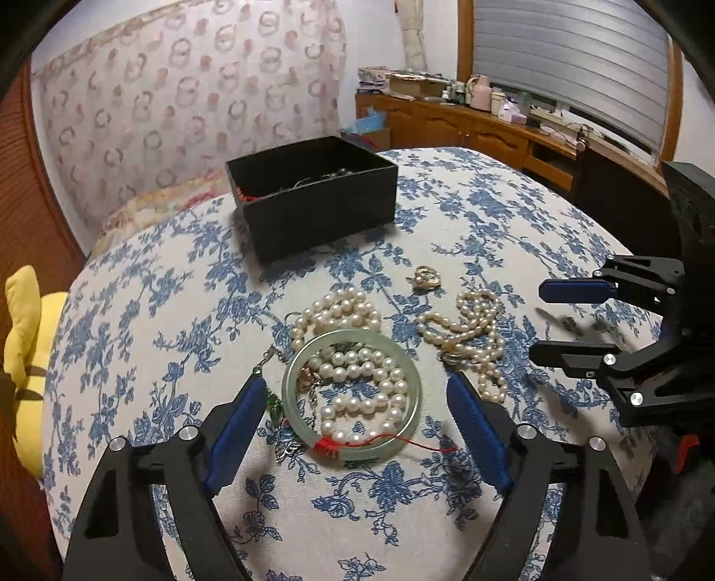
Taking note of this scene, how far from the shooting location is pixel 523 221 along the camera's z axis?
0.847ft

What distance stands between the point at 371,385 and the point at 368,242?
0.413ft

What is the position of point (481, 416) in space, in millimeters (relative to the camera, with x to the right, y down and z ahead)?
(42, 38, 80)

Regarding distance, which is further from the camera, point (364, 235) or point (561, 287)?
point (364, 235)

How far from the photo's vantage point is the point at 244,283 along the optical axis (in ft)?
0.65

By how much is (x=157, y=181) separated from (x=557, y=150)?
2.41 m

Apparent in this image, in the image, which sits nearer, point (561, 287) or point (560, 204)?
point (561, 287)

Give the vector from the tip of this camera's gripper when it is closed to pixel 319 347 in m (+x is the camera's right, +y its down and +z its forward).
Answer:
(-0.021, -0.010, 0.022)

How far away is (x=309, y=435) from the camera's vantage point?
0.12m

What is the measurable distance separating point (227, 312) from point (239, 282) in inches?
1.15

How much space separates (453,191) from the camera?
0.975 feet

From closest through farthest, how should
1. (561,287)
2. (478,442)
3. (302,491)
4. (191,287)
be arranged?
(478,442), (302,491), (561,287), (191,287)

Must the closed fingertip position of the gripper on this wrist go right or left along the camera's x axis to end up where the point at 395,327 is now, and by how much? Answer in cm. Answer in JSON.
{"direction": "right", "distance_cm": 2.4}

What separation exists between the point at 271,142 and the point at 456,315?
212.3cm

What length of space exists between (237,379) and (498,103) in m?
1.79

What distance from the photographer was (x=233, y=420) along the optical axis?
0.08 meters

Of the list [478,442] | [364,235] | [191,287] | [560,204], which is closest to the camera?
[478,442]

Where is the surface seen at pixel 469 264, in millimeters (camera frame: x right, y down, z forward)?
(91, -32, 208)

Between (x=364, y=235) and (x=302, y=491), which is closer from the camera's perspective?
(x=302, y=491)

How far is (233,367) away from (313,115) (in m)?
2.20

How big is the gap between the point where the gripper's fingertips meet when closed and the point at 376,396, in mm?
16

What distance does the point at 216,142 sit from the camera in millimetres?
1529

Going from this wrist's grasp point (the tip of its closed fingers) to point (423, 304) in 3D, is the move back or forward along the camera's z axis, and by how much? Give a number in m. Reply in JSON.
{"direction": "forward", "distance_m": 0.051}

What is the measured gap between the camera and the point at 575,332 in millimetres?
160

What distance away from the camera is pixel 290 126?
5.682 ft

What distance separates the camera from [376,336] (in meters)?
0.15

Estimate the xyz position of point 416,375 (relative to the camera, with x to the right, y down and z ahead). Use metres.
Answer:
(0.031, 0.038, 0.139)
